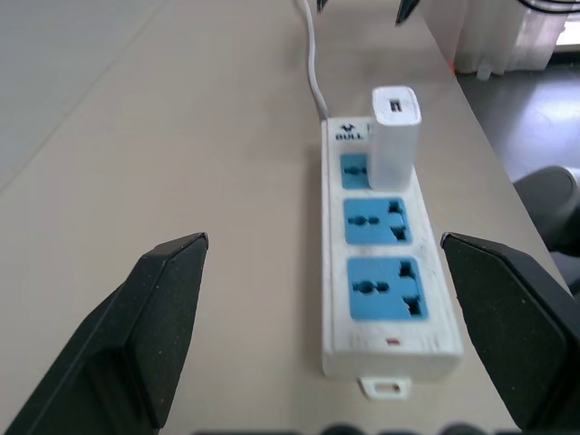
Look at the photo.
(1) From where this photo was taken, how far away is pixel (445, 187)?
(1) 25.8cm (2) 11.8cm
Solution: (1) 25.8cm
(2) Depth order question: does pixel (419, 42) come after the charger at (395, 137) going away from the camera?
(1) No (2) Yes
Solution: (2) Yes
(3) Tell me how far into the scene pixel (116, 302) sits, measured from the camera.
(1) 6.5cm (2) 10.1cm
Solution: (1) 6.5cm
